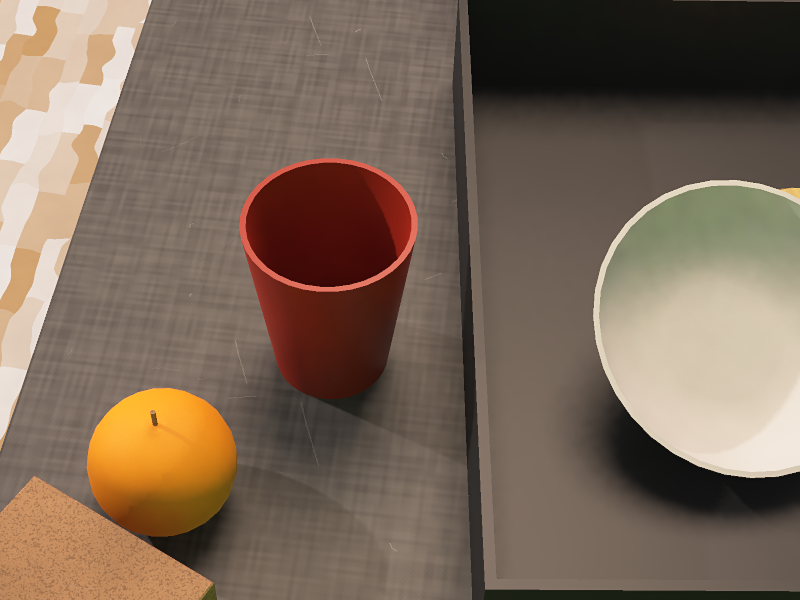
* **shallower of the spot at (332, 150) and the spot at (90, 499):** the spot at (90, 499)
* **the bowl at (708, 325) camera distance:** 79 cm
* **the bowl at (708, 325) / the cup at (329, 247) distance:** 21 cm
